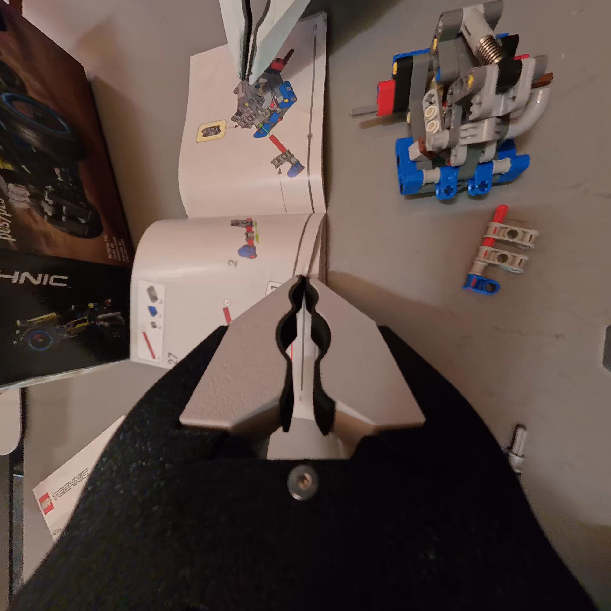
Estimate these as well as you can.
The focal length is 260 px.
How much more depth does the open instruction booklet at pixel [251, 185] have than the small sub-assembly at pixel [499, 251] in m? 0.032 metres
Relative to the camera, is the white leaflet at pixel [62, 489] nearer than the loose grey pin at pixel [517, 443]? no
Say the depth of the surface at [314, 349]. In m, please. 0.159 metres
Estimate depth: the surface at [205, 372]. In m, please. 0.078 metres
